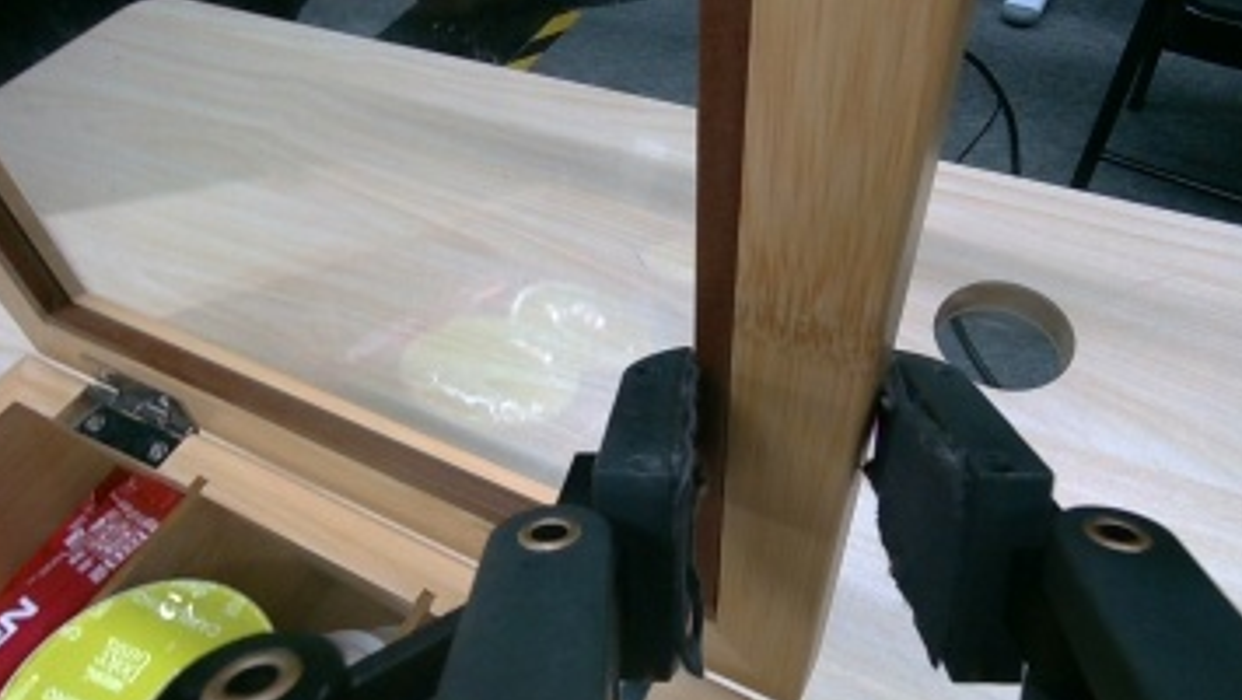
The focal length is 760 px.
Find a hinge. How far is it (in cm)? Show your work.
Pixel: (134, 421)
Edge pixels: (123, 453), (150, 389)
Span in pixels = √((150 - 123)² + (453 - 389)²) = 69 px
True span ≈ 1.8 cm
Depth = focal length · true span / span in pixels = 760 · 1.8 / 69 = 19.8 cm
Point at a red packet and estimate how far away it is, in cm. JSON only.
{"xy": [47, 593], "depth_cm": 18.9}
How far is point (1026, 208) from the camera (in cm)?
31.4
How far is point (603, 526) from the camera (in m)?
0.07
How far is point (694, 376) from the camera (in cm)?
9.3
